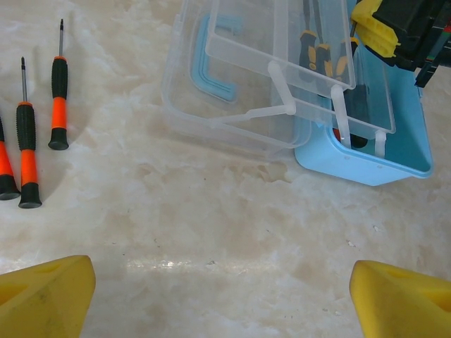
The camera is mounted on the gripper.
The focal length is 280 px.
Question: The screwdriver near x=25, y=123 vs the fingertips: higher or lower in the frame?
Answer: higher

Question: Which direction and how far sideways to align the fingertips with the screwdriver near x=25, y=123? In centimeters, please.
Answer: left by 16.9 cm

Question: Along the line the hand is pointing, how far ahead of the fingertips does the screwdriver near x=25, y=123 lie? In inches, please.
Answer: 6.2 in

